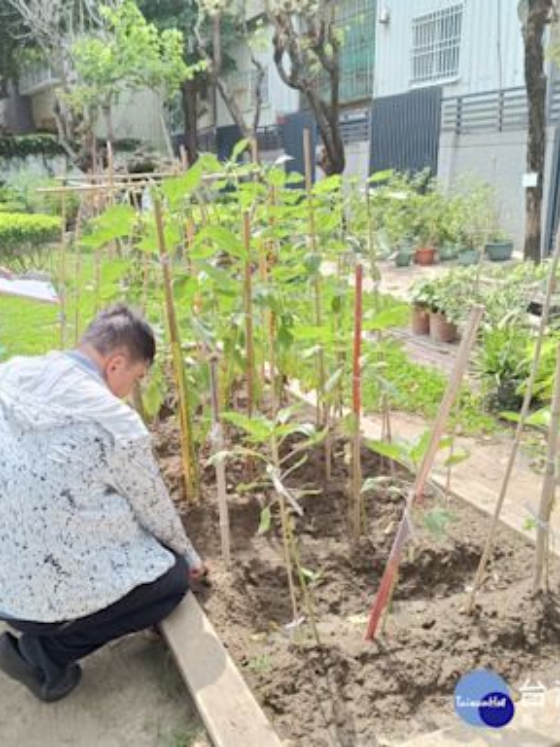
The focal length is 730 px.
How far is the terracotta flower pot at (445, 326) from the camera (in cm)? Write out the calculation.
Opposite edges: (440, 312), (441, 343)
Actual size ≈ 22.6 cm
Size in pixels = √((441 - 440)² + (343 - 312)²) = 31 px
Distance = focal length · actual size / size in pixels = 730 · 22.6 / 31 = 532.2 cm
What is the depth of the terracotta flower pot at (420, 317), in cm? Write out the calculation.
Opposite edges: (420, 303), (420, 335)
Actual size ≈ 25.4 cm
Size in pixels = 335 - 303 = 32 px
Distance = focal length · actual size / size in pixels = 730 · 25.4 / 32 = 579.4 cm
